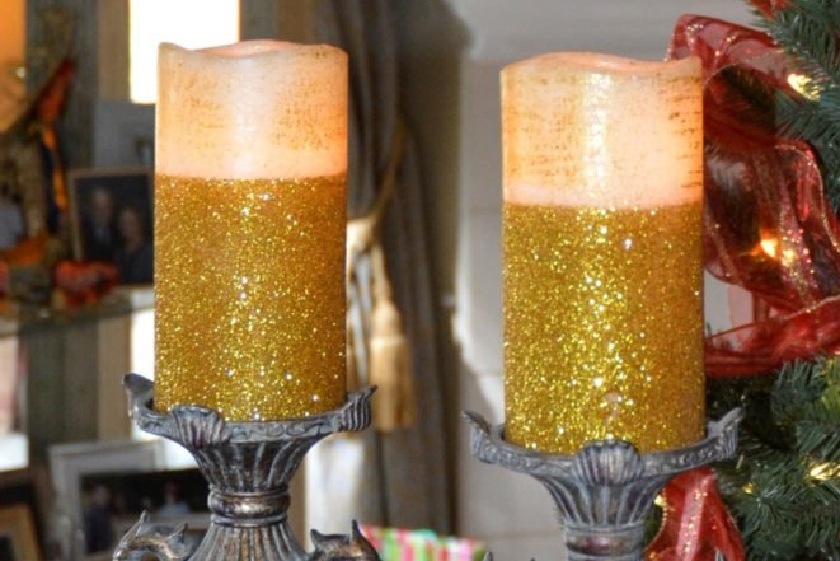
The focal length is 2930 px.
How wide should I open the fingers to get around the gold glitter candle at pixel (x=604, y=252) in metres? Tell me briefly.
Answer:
Around 0.08 m across.
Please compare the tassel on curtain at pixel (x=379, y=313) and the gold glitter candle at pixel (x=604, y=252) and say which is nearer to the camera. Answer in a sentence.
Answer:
The gold glitter candle is nearer.
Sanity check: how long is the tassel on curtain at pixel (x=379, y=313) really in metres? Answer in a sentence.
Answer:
That's around 0.28 m.
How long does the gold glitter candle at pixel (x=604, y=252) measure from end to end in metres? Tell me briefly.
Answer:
Looks like 0.15 m.
